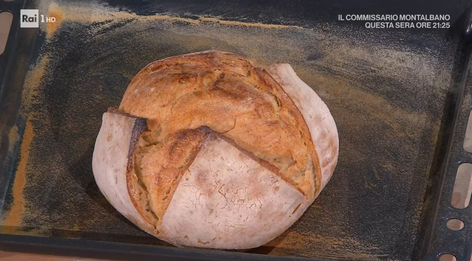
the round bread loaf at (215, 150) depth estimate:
67.9 cm
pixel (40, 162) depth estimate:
81.2 cm
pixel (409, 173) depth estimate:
79.2 cm
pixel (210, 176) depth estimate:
68.3 cm
